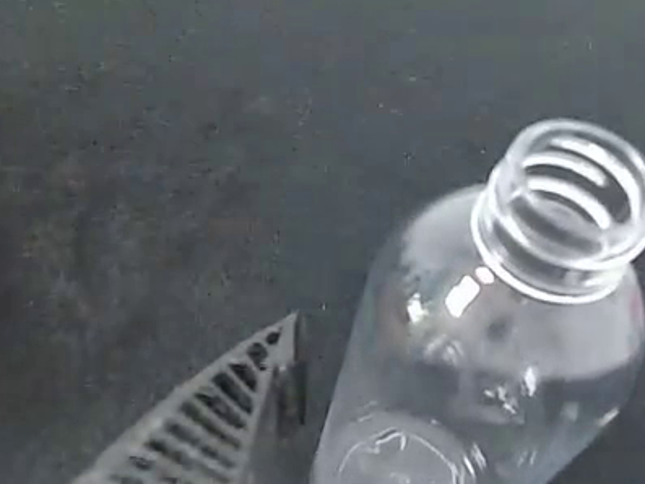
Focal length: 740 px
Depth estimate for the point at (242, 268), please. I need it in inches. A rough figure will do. 8 inches
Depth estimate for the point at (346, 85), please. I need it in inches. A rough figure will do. 10 inches
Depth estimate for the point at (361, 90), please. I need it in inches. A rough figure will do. 10 inches
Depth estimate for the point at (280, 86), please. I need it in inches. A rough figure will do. 9 inches
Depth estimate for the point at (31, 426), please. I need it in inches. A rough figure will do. 7 inches
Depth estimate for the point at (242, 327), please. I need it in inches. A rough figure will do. 8 inches
